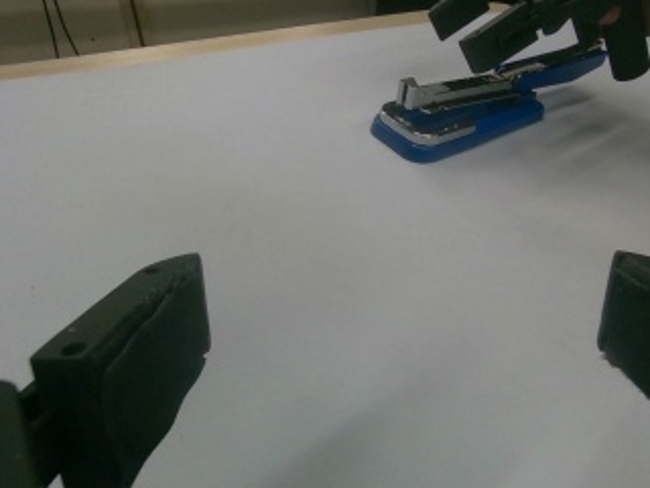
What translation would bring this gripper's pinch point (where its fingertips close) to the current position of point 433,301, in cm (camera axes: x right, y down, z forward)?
(3.0, 1.8, 7.9)

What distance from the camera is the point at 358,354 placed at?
0.172 metres

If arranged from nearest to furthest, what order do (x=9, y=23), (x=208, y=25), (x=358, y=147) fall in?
(x=358, y=147), (x=9, y=23), (x=208, y=25)

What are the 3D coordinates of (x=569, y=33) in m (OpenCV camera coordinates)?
(0.281, -0.242, 0.483)

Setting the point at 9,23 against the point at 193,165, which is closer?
the point at 193,165

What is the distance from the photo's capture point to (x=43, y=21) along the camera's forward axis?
46.40 inches

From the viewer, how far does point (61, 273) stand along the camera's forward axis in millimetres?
201

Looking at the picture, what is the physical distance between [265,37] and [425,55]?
18.9 centimetres

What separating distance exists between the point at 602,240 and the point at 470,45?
0.136 metres

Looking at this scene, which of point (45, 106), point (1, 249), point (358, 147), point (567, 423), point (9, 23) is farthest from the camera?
point (9, 23)

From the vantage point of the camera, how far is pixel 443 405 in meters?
0.157

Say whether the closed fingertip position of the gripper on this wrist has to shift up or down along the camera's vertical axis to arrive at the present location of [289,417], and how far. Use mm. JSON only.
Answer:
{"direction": "down", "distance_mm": 52}

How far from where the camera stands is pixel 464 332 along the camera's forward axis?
0.181 m

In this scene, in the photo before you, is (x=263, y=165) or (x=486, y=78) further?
(x=486, y=78)

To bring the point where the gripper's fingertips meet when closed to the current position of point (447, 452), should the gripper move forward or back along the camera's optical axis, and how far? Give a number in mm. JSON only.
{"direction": "forward", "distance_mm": 32}

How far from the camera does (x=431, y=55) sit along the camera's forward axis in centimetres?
41.4

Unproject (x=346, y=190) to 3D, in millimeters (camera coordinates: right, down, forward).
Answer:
(13, -31, 251)

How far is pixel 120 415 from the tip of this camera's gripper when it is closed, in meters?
0.069

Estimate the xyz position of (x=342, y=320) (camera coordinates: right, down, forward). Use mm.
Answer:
(8, 32, 184)

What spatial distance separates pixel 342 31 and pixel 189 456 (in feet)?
1.636

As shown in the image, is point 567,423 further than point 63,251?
No

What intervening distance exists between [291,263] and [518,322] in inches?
4.13

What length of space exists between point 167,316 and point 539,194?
0.238 m

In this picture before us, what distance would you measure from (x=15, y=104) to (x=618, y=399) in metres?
0.386

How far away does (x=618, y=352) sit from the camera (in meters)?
0.084

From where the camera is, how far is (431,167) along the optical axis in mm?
271

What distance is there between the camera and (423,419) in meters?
0.153
